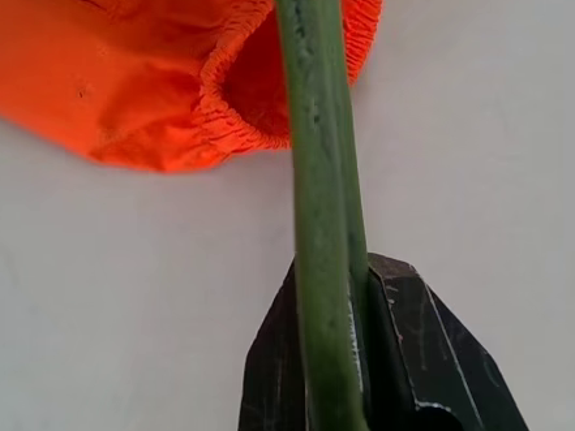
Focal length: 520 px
The spot at column 177, row 293 sits 18.7 cm from the camera.
The spot at column 18, row 146 has a depth from the camera of 18.8 cm.
In terms of distance to the camera, between the spot at column 102, row 93 and the spot at column 378, row 293 the larger belongs to the spot at column 102, row 93.
Judging by eye, the spot at column 205, row 8 is 16.8 cm from the camera.
The spot at column 73, row 52 is at a depth of 16.9 cm.
